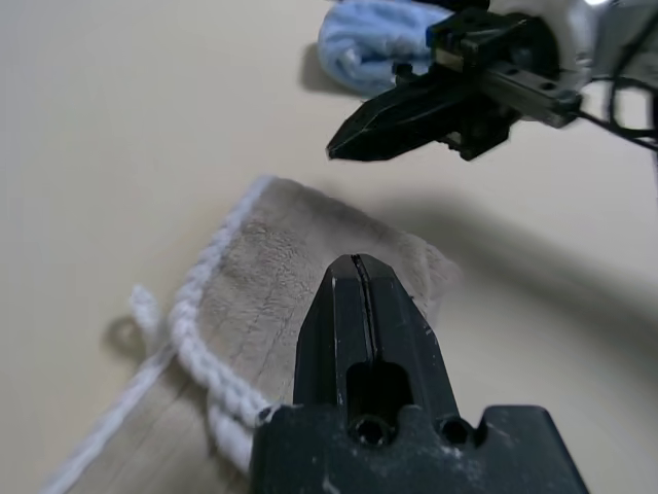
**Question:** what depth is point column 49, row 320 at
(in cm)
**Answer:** 19 cm

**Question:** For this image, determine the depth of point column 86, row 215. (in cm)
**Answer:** 23 cm

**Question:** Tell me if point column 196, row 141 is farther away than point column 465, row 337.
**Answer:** Yes

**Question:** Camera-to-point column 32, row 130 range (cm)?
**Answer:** 28 cm

